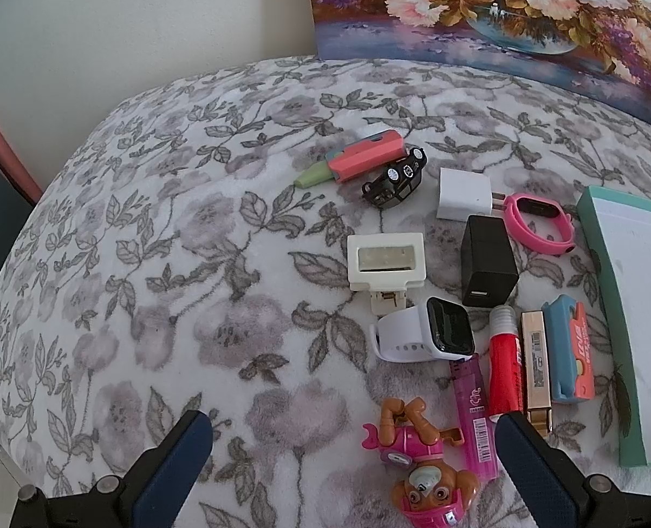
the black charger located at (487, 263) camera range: 182 millimeters
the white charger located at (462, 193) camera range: 232 millimeters
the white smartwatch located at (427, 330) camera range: 157 millimeters
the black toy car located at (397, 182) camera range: 242 millimeters
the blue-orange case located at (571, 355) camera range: 151 millimeters
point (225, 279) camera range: 256 millimeters
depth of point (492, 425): 155 millimeters
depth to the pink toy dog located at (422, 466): 143 millimeters
